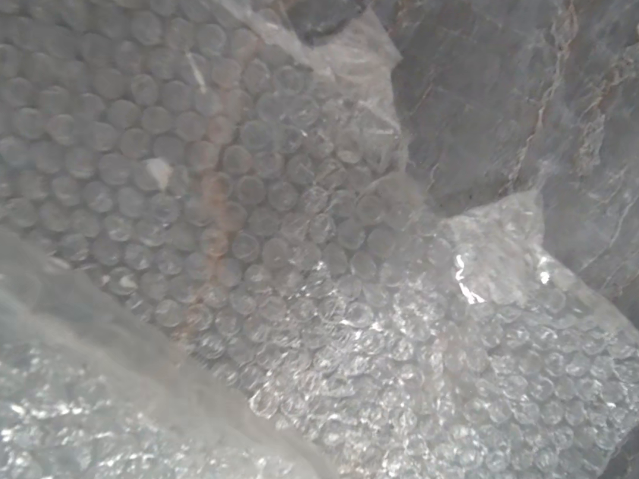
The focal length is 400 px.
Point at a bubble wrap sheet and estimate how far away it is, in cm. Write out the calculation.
Position in the image: (75, 75)
Opposite edges: (129, 308), (371, 17)
Size in pixels = √((371 - 129)² + (308 - 17)²) = 378 px
Physical size ≈ 12.4 cm
Depth = focal length × physical size / size in pixels = 400 × 12.4 / 378 = 13.1 cm
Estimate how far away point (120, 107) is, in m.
0.130
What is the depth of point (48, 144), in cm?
12.9
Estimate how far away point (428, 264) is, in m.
0.146
